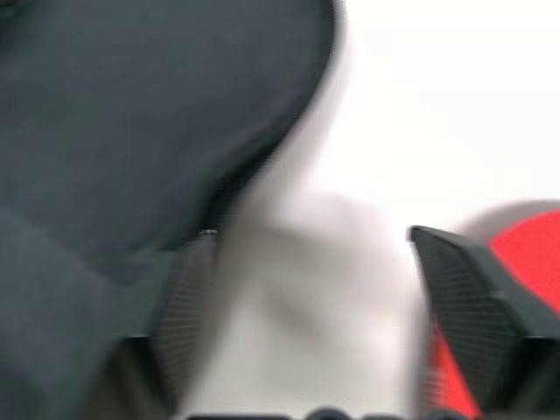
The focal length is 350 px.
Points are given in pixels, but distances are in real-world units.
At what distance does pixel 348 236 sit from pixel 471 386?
7.8 cm

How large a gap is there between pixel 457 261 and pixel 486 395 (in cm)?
2.8

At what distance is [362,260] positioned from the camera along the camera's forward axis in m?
0.146

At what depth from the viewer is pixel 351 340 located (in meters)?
0.136

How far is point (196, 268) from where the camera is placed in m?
0.088

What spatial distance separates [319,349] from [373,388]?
24mm

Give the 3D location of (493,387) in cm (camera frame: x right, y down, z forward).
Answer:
(4.3, 3.5, 6.8)

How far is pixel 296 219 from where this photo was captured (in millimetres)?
148

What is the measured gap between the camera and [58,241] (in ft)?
0.485

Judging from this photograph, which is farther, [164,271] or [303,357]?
[303,357]

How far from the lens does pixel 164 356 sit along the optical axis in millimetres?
66

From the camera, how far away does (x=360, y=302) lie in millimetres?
140

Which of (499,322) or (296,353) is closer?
(499,322)

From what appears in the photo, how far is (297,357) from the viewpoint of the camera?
13.3 centimetres

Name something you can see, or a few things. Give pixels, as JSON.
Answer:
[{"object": "dark mesh", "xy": [132, 132]}]

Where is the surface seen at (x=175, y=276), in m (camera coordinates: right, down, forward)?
(-0.022, 0.015, 0.075)

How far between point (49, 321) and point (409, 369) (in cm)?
14.4
